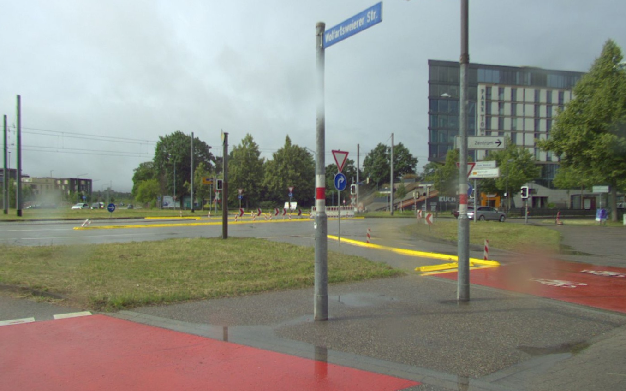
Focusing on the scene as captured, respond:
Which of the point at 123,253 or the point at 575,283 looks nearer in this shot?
the point at 575,283

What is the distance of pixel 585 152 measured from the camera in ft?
124

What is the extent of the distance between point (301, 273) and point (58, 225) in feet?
69.3

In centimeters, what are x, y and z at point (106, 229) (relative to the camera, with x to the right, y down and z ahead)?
(-1026, 164, 2198)

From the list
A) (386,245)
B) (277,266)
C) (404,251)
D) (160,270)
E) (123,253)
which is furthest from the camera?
(386,245)

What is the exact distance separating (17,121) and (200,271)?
3137cm

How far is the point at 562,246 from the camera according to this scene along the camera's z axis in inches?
651

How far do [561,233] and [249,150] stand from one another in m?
60.1

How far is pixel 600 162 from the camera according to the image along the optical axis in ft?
128

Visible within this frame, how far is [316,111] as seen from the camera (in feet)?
18.9

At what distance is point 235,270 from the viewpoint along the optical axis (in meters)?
8.51

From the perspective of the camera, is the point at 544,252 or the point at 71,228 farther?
the point at 71,228

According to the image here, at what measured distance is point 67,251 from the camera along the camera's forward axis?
1133cm

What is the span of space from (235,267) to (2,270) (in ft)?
13.9

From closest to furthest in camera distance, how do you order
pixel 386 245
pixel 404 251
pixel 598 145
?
pixel 404 251
pixel 386 245
pixel 598 145

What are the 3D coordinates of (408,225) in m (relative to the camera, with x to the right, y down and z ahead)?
(5.72, 1.79, 28.71)

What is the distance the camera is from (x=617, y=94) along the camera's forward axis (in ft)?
127

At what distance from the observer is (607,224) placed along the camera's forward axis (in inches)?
1442

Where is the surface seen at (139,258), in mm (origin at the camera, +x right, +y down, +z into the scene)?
(-4034, 1426, 10331)

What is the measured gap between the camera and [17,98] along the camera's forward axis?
32.0 metres

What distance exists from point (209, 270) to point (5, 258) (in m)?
5.08

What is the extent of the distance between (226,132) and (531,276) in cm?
1042
